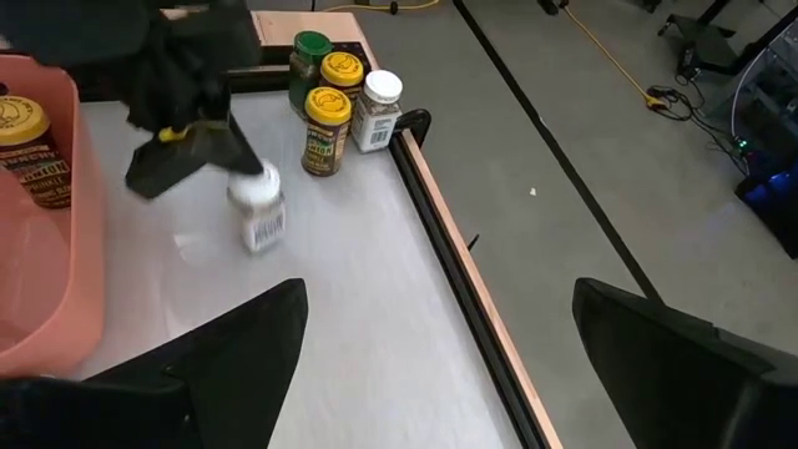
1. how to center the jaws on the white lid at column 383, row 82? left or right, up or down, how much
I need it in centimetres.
3.5 cm to the left and 4.6 cm up.
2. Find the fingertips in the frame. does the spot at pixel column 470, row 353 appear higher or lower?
In the frame, the spot at pixel column 470, row 353 appears lower than the fingertips.
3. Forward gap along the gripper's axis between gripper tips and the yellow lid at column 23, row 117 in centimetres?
I'd say 24.9 cm.
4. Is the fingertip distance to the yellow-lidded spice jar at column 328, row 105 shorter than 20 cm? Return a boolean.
false
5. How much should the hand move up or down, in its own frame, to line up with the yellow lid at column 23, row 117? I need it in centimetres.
You'd move 2.3 cm up.
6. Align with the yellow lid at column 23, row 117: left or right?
Confirmed: left.
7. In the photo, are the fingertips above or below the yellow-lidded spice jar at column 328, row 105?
The fingertips appear below the yellow-lidded spice jar at column 328, row 105 in the photo.
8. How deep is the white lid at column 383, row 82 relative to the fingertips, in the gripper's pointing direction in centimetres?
About 41.9 cm.
